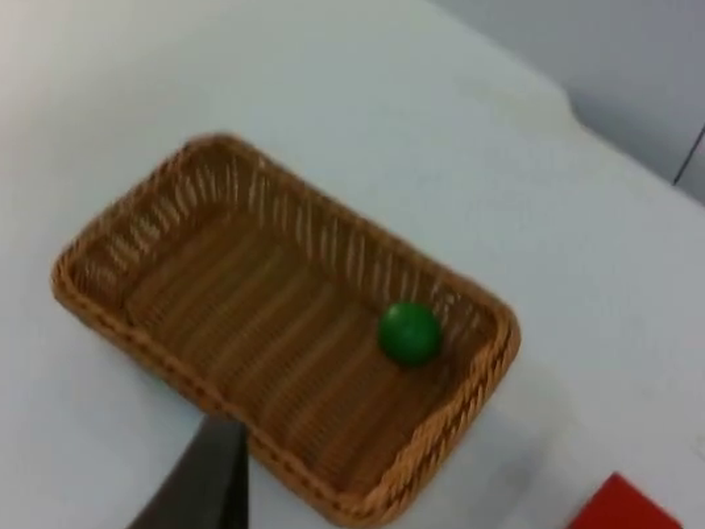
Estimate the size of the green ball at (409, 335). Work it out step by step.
Actual size ≈ 4.3 cm
Edges: (409, 302), (409, 364)
Size in the image = 364 - 302 = 62 px
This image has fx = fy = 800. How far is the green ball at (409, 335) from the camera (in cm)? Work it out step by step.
Distance = focal length * actual size / size in the image = 800 * 4.3 / 62 = 55.5 cm
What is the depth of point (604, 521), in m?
0.479
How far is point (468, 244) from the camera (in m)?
0.674
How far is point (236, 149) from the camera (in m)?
0.637
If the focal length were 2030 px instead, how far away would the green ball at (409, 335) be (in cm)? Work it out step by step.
Distance = focal length * actual size / size in the image = 2030 * 4.3 / 62 = 140.8 cm
